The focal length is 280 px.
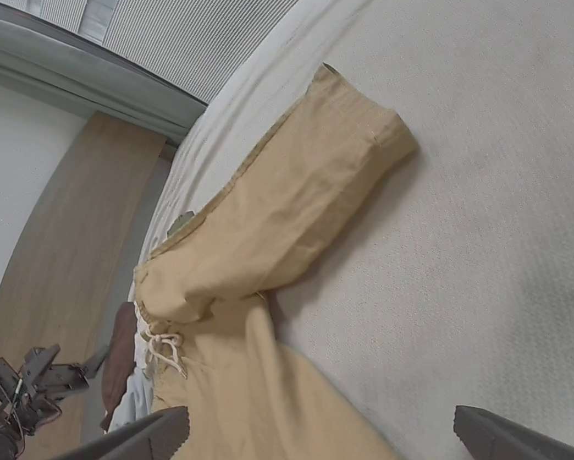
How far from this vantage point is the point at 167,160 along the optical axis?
4.764 feet

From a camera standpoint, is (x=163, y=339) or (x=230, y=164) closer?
(x=163, y=339)

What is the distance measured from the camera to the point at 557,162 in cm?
9.4

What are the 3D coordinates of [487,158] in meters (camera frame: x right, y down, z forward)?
(0.103, -0.041, 0.127)

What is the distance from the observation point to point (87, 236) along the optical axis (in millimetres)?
1000

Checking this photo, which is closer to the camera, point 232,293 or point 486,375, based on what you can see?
point 486,375

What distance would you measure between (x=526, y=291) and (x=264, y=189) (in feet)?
0.956

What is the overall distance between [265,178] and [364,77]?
0.529 feet

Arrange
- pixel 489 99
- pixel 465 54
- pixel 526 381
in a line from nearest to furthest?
pixel 526 381 → pixel 489 99 → pixel 465 54

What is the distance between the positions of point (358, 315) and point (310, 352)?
0.154 ft

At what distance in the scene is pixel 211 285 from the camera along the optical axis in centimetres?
24.0

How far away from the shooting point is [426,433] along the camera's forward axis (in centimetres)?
9.7

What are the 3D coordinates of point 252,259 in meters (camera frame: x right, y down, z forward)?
(-0.026, 0.022, 0.213)

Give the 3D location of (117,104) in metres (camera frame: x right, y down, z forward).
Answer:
(-0.788, -0.591, 1.196)

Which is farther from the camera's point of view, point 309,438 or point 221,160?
point 221,160

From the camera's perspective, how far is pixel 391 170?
0.182 metres

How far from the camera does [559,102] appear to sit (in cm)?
10.0

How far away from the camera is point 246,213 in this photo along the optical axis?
361 mm

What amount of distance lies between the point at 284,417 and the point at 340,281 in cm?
9.5

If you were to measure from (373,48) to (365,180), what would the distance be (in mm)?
201

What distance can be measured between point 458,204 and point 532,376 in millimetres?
89

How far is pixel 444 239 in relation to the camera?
13.1 centimetres

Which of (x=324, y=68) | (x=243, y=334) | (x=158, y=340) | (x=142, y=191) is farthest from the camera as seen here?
(x=142, y=191)
